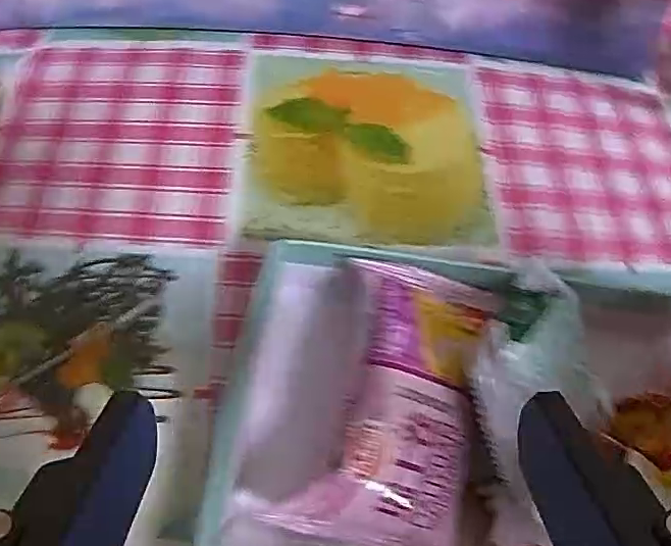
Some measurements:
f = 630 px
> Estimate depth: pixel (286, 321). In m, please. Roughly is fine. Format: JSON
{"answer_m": 0.23}
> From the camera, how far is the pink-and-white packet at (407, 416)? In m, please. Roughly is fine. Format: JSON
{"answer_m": 0.19}
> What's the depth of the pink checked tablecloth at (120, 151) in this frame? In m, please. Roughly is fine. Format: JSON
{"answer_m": 0.27}
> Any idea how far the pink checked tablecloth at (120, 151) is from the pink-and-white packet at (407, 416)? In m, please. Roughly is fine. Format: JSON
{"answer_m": 0.18}
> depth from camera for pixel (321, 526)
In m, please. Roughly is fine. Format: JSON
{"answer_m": 0.18}
